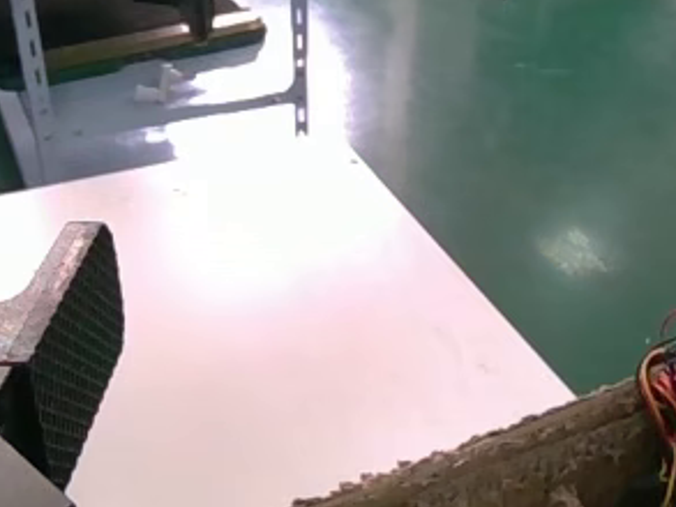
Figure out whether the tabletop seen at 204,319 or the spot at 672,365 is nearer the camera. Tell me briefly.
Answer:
The spot at 672,365, it seems.
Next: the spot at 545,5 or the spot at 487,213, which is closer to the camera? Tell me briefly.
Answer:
The spot at 487,213.
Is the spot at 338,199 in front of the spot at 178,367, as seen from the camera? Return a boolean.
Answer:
false
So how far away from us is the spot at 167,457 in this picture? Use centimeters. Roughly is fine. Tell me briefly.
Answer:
Its depth is about 80 cm.
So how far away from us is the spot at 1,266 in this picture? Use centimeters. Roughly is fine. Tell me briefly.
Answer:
Maybe 98 cm.
